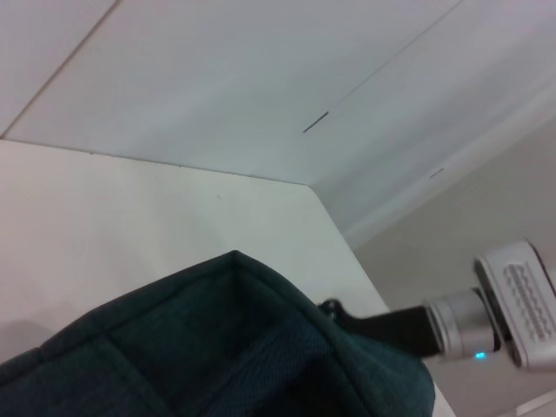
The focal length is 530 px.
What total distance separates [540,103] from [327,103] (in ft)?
2.462

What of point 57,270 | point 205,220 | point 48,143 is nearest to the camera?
point 57,270

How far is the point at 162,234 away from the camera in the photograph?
0.528 meters

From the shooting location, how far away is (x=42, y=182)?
1.444ft

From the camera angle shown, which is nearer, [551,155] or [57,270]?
[57,270]

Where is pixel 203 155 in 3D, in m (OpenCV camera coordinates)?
(-0.082, -0.067, 0.627)

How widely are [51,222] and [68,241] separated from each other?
0.020 meters

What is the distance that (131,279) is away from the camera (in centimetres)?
45.7

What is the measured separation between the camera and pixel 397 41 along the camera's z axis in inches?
23.60

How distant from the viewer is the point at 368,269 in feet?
5.396

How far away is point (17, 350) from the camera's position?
340 mm

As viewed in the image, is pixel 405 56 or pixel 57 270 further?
pixel 405 56

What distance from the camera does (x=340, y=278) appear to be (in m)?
0.820

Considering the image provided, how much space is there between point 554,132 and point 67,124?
52.24 inches

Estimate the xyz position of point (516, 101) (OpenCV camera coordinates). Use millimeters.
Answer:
(489, -221, 1073)

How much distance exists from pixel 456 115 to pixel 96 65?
72.8 cm

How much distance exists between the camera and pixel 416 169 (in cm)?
118.7

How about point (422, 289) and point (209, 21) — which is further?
point (422, 289)

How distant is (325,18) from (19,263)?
1.091ft

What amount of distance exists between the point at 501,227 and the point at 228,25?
49.79 inches

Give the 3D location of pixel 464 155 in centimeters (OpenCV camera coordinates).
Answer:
(46.5, -13.4, 129.2)

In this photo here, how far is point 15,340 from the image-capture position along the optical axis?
34.3 cm

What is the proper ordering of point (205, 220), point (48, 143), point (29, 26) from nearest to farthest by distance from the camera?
point (29, 26) → point (48, 143) → point (205, 220)
